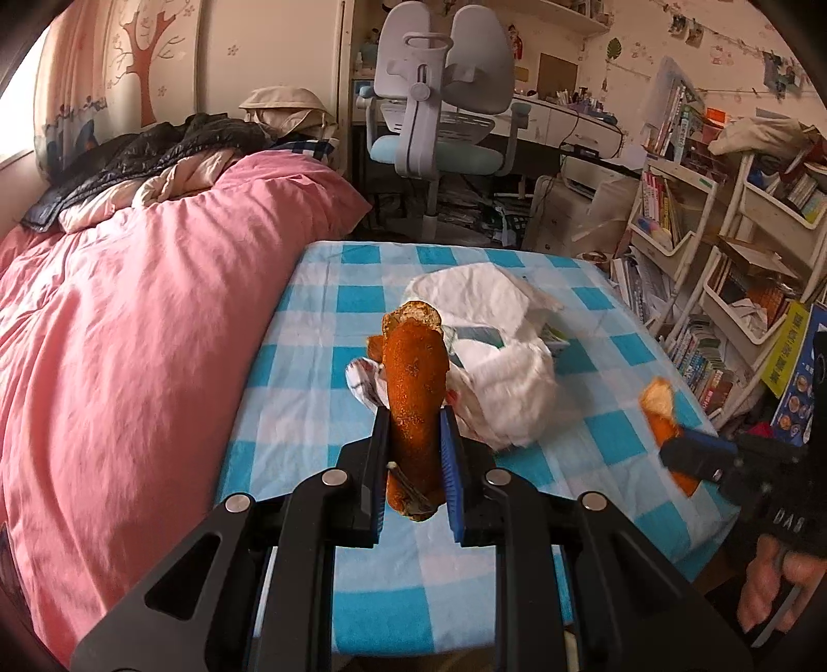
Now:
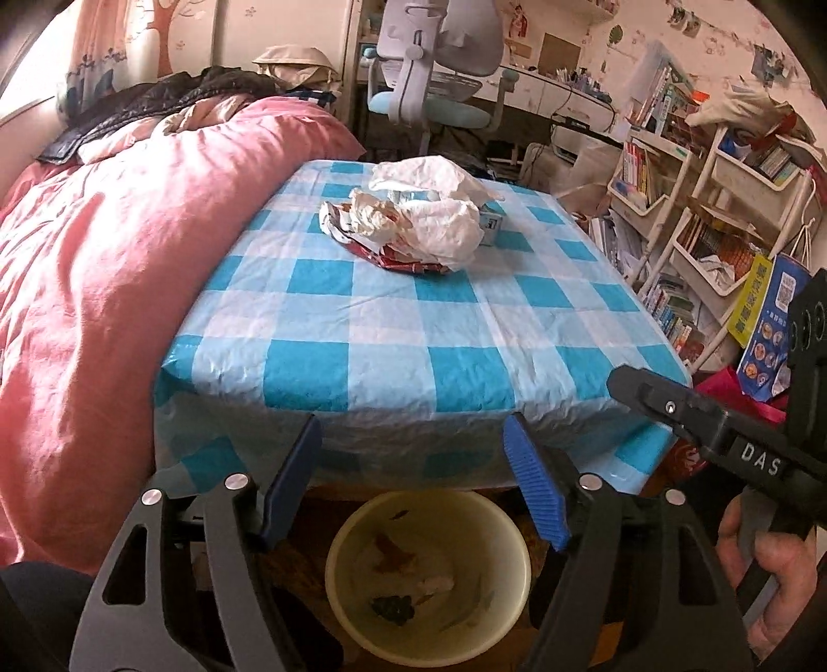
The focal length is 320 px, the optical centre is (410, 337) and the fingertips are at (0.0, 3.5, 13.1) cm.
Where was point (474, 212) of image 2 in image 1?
[549, 363]
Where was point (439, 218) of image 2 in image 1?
[510, 384]
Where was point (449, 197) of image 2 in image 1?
[514, 339]
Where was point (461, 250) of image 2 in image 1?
[537, 424]
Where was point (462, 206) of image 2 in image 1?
[534, 357]
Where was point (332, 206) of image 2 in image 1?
[363, 366]
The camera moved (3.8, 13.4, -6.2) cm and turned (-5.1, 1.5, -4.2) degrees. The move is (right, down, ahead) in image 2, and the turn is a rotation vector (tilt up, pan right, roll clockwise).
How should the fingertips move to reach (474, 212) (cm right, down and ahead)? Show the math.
Match in image 1: (549, 363)
Lens distortion: too large to triangulate
Depth by eye ≈ 30.6 cm
Right of the camera ≈ 6.5 cm
Down from the camera ≈ -12.8 cm
Offset = (right, down, depth) − fingertips = (6.5, -12.8, 30.6) − (0.0, 3.5, 13.1) = (6.5, -16.3, 17.5) cm
Between the fingers? no
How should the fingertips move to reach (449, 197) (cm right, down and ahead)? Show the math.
Match in image 1: (514, 339)
Lens distortion: too large to triangulate
Depth by eye ≈ 31.9 cm
Right of the camera ≈ 4.1 cm
Down from the camera ≈ -15.0 cm
Offset = (right, down, depth) − fingertips = (4.1, -15.0, 31.9) − (0.0, 3.5, 13.1) = (4.1, -18.5, 18.8) cm
Between the fingers? no
